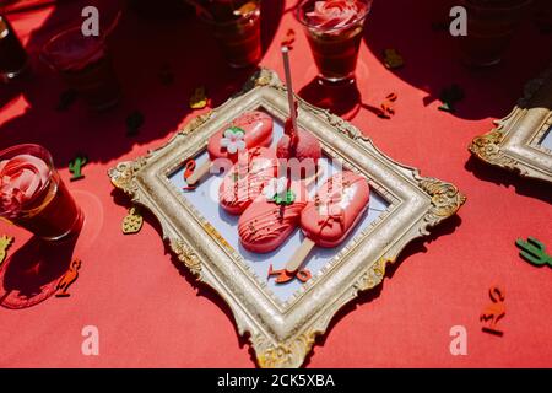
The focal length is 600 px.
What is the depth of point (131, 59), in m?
0.78
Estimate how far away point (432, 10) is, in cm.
73.5
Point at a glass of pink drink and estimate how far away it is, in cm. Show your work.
Location: (84, 66)
Endpoints: (58, 35), (115, 103)
Apparent size = √((115 - 58)² + (103 - 35)²) = 89 px
True size ≈ 10.1 cm
Distance from the camera = focal length · true size / apparent size = 600 · 10.1 / 89 = 68.1 cm
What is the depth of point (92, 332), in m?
0.55
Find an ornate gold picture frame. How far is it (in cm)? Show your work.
Location: (244, 278)
Endpoints: (114, 184), (428, 233)
Apparent size = √((428 - 114)² + (233 - 184)²) = 318 px
True size ≈ 29.5 cm
Distance from the camera = focal length · true size / apparent size = 600 · 29.5 / 318 = 55.7 cm
